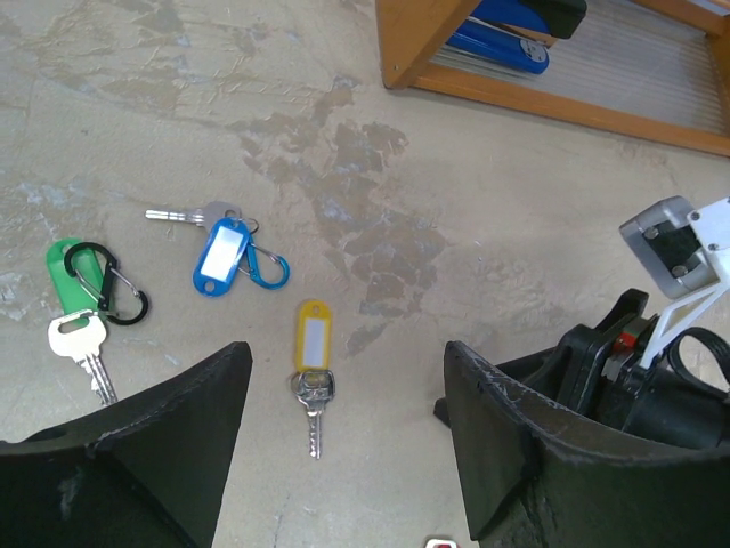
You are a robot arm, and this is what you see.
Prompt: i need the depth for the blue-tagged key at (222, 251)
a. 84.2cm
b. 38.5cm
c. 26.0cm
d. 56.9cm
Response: c

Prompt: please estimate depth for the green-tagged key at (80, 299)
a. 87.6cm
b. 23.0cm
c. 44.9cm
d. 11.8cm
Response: b

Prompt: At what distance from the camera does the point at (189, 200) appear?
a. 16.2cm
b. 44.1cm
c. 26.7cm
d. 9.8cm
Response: c

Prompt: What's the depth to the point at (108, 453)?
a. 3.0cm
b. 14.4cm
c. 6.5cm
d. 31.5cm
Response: c

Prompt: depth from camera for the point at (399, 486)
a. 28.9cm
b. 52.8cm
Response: a

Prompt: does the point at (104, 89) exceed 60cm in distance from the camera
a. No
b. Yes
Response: a

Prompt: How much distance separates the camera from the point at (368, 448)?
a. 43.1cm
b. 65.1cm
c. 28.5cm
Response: c

